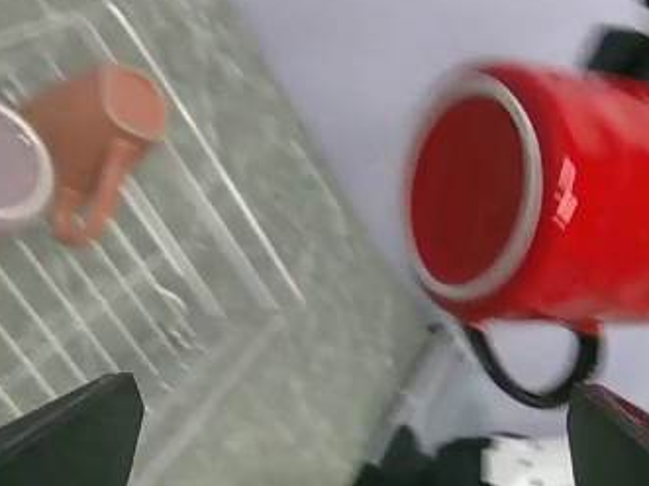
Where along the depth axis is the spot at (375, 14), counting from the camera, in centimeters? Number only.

86.4

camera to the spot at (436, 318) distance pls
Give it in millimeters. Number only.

1015

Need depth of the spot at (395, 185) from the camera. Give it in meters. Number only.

0.951

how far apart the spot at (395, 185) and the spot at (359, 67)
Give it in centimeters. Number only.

14.8

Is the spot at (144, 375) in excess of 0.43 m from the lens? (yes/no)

yes

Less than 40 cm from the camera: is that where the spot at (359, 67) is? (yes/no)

no

